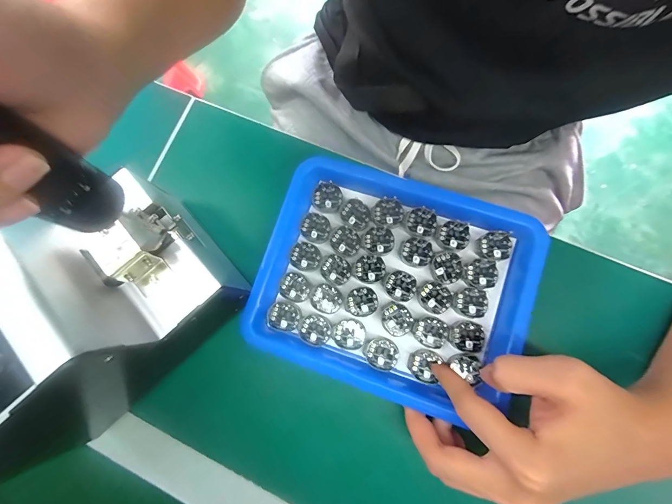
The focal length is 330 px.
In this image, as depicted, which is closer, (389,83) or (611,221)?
(389,83)

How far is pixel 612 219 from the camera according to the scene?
1050mm

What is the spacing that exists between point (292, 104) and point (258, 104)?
779 millimetres

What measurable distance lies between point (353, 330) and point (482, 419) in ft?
0.36

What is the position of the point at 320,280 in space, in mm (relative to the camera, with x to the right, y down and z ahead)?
(-14, 25, 284)

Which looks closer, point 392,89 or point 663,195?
point 392,89

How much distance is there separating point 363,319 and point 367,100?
8.85 inches

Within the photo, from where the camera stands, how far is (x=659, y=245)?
3.377 ft

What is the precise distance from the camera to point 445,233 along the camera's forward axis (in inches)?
11.10

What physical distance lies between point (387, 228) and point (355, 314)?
0.259ft

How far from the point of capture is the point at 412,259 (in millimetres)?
281

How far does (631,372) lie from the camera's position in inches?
9.82

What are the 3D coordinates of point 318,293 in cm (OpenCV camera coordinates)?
(-1.5, 3.6, 28.3)

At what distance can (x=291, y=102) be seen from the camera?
17.68 inches

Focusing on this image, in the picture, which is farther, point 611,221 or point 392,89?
point 611,221

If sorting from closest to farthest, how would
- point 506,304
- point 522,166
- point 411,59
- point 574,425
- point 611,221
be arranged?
point 574,425 → point 506,304 → point 411,59 → point 522,166 → point 611,221

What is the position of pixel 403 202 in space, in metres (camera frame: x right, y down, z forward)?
(0.060, -0.043, 0.289)

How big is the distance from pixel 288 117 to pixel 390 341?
0.32m

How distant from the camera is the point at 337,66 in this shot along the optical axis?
364 mm

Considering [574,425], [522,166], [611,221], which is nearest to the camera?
[574,425]

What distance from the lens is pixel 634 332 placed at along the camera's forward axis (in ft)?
0.87

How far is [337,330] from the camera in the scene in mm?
276

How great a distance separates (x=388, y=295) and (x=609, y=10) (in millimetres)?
231
